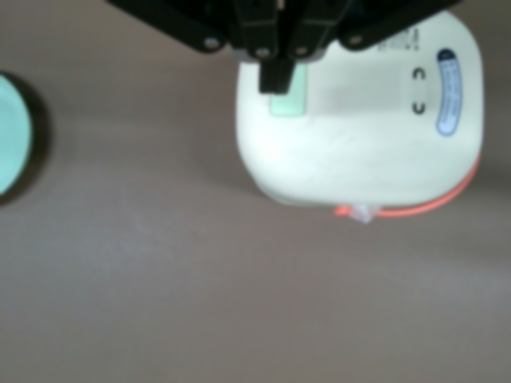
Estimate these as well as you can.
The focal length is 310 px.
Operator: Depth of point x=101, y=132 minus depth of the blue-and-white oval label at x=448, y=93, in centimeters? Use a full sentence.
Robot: The additional distance from the camera to point x=101, y=132, beyond the blue-and-white oval label at x=448, y=93, is 19.5 centimetres.
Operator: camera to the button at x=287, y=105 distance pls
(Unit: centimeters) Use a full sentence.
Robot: The picture puts the button at x=287, y=105 at a depth of 22.3 centimetres.
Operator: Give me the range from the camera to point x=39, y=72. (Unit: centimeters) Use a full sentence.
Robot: From where the picture was taken, point x=39, y=72 is about 42.3 centimetres away.
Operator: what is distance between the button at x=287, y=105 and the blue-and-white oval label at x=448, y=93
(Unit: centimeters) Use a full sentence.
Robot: The distance separating the button at x=287, y=105 and the blue-and-white oval label at x=448, y=93 is roughly 11.6 centimetres.
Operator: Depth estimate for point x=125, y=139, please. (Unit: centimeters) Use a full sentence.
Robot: Point x=125, y=139 lies at roughly 41.3 centimetres from the camera.
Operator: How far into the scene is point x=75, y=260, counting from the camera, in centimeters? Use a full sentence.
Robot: The camera is separated from point x=75, y=260 by 40.3 centimetres.
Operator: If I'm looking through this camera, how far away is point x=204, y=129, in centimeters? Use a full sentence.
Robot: Along the camera's viewing axis, point x=204, y=129 is 41.0 centimetres out.
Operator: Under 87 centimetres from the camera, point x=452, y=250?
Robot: yes
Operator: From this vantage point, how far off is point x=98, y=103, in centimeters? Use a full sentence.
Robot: Relative to the camera, point x=98, y=103 sits at a depth of 41.8 centimetres.
